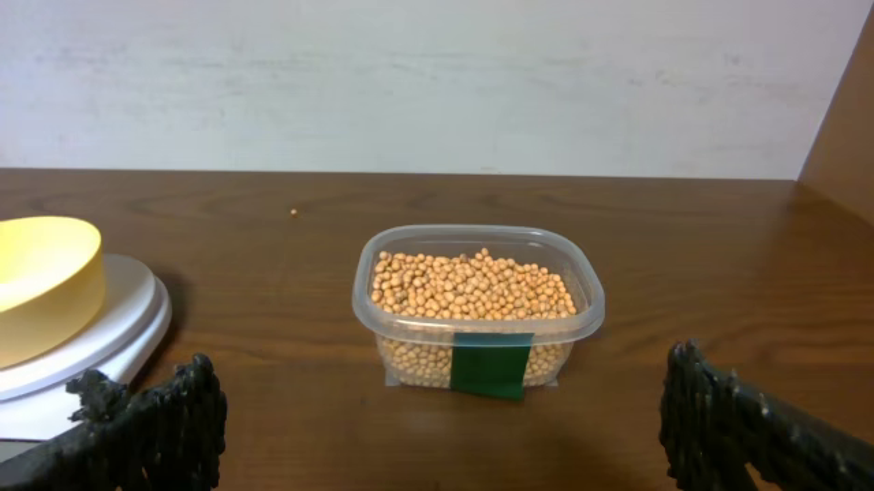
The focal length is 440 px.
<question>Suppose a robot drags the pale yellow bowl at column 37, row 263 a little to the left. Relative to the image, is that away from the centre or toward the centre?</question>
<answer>away from the centre</answer>
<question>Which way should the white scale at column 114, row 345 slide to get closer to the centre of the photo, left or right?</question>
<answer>right</answer>
